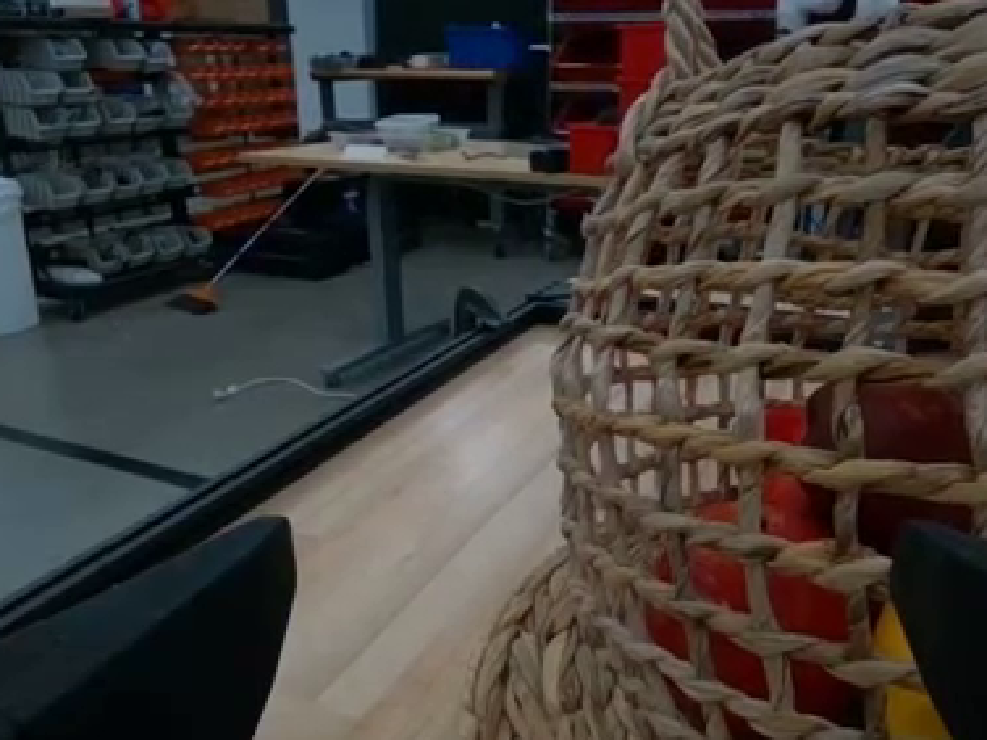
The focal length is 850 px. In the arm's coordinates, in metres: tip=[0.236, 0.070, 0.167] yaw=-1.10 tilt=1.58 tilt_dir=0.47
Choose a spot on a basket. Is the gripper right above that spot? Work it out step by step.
Basket: at (885, 300)
Spot straight below the gripper: below the picture
Gap right in the picture: about 0.067 m
Gap up in the picture: about 0.088 m
Picture right, in the arm's axes = (cos(yaw), sin(yaw)) = (cos(-1.10), sin(-1.10)) = (0.454, -0.891)
Picture up, in the arm's axes = (-sin(yaw), cos(yaw)) = (0.891, 0.454)
Move = gap right * picture right + gap up * picture up = 0.067 * (0.454, -0.891) + 0.088 * (0.891, 0.454) = (0.109, -0.020) m
New position = tip + move = (0.236, 0.070) + (0.109, -0.020) = (0.345, 0.050) m
Distance to move = sqrt(0.109^2 + (-0.020)^2) = 0.111 m
Lined up (within 0.02 m)? 0.111 >= 0.02, so no
